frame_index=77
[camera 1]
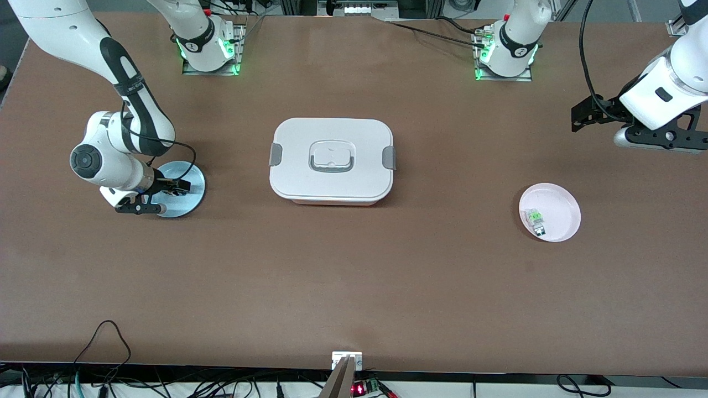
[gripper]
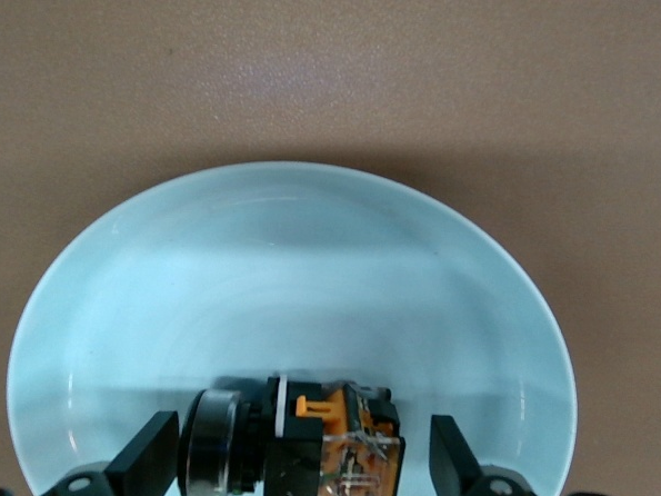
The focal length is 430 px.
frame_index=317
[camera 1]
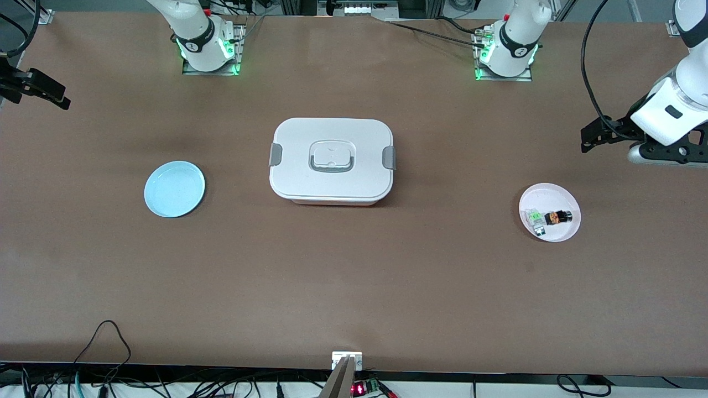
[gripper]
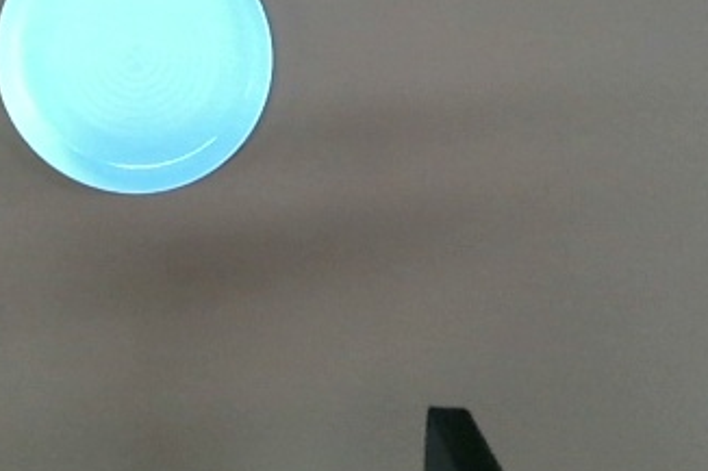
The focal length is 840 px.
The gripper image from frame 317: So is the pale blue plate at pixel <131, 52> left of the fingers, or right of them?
left
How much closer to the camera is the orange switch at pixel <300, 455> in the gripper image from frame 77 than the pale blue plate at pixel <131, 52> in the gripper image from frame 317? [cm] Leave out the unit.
44.9
